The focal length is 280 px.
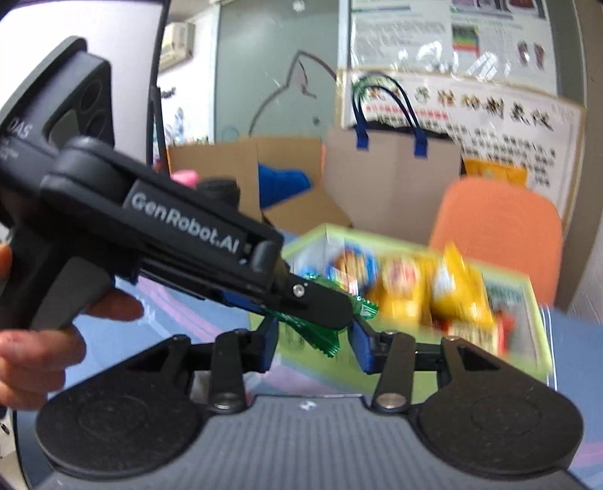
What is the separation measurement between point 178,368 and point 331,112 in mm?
1222

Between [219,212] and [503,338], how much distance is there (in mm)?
260

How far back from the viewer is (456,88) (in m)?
0.77

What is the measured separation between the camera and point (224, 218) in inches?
2.95

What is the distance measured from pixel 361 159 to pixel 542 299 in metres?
0.66

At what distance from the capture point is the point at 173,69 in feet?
5.11

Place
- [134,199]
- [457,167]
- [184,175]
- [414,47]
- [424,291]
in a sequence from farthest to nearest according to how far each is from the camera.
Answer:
[414,47] → [457,167] → [184,175] → [424,291] → [134,199]

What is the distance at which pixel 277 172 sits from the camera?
0.91 meters

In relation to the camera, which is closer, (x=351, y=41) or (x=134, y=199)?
(x=134, y=199)

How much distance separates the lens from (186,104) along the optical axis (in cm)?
159.2

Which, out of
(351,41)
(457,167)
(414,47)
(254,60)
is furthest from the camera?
(254,60)

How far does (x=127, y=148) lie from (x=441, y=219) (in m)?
0.89

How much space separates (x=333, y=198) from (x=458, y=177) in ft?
1.30

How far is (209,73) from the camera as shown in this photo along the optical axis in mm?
1383

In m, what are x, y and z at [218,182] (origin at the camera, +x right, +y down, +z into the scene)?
(-0.163, -0.121, 0.468)

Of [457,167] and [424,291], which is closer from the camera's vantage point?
[424,291]

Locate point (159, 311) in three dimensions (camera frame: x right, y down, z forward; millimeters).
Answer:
(-207, 82, 337)

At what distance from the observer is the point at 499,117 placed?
28.29 inches

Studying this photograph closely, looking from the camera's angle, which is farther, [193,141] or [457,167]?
[193,141]

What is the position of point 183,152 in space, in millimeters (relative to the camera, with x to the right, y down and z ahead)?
(-349, -269, 678)

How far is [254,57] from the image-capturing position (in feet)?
3.90

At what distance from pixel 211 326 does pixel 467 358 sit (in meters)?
0.30

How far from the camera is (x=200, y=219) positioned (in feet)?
0.23
